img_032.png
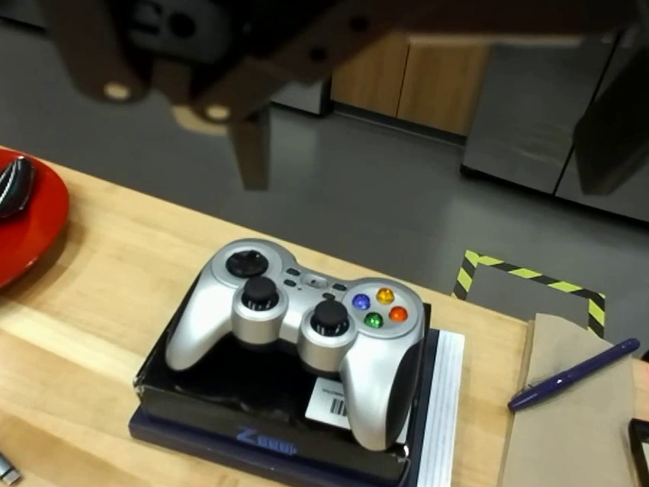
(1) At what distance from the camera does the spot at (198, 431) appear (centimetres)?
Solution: 31.9
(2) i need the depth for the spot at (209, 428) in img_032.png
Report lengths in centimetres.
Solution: 31.5
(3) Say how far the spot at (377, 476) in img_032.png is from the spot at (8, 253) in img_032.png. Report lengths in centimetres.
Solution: 31.8
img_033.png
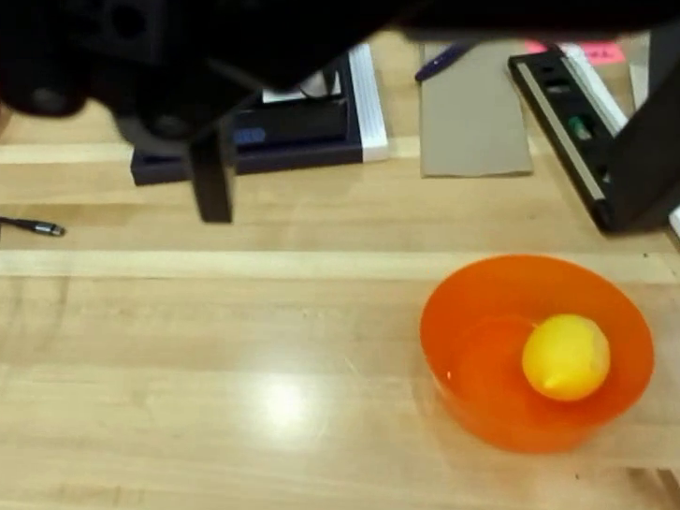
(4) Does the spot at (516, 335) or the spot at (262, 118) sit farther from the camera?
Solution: spot at (262, 118)
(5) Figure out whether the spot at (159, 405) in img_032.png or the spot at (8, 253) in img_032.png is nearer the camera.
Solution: spot at (159, 405) in img_032.png
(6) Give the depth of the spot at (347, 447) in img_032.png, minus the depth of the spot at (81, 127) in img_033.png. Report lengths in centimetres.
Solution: -21.4
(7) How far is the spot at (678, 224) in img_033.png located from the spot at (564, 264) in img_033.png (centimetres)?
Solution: 9.4
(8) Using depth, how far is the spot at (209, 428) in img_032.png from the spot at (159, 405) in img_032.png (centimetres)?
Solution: 3.1
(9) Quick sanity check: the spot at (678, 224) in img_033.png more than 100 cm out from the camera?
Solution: no
